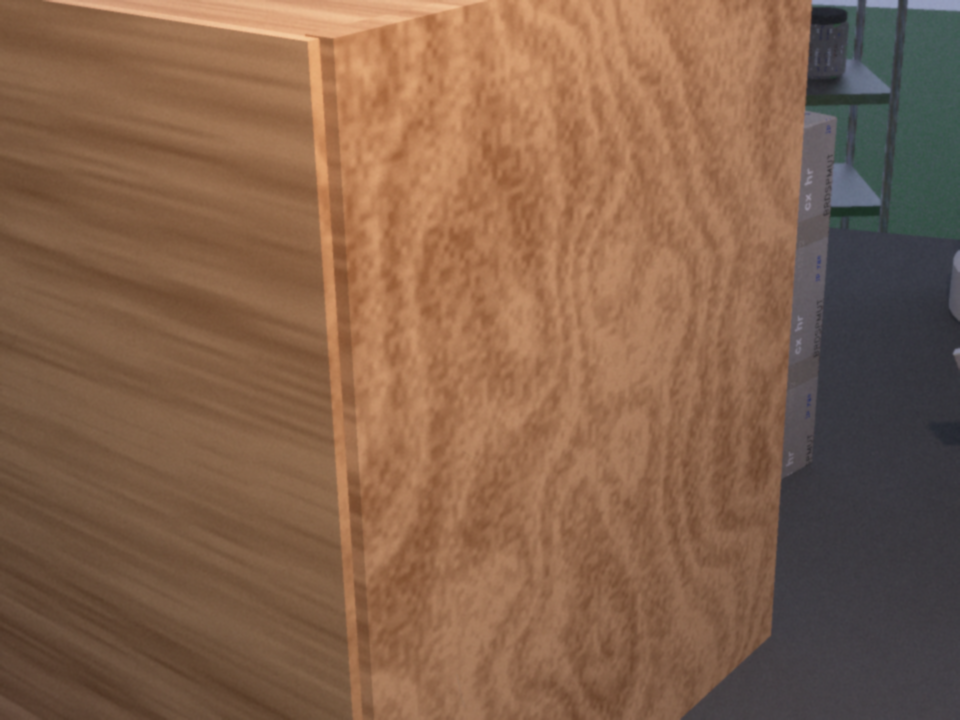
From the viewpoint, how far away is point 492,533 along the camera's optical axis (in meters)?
0.417

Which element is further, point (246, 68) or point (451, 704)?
point (451, 704)

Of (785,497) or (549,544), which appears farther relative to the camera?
(785,497)

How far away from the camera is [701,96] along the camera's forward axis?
1.477ft

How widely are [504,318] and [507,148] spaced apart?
4.5 cm

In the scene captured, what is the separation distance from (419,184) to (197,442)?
9.6cm

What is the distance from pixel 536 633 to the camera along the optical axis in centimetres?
44.8

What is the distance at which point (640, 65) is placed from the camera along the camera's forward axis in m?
0.420

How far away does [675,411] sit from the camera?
19.04 inches

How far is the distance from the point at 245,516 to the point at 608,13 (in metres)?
0.164

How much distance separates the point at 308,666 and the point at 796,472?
0.369 m

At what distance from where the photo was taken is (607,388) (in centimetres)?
44.7

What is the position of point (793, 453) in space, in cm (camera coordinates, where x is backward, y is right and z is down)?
(-70.4, 14.6, 4.4)

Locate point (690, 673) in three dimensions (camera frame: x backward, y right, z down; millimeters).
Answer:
(-538, 75, 112)

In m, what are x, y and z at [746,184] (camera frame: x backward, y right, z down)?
(-0.485, 0.086, -0.056)

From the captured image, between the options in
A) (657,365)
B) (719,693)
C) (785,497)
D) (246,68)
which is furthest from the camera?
(785,497)

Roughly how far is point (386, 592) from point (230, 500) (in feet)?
0.159

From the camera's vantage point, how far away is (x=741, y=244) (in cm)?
49.2

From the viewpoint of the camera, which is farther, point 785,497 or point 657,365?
point 785,497

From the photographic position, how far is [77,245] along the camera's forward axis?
0.402 m

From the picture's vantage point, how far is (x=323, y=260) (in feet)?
1.127

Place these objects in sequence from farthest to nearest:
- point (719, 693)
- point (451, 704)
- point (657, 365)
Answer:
point (719, 693)
point (657, 365)
point (451, 704)

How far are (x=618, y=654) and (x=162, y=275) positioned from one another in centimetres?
20.3
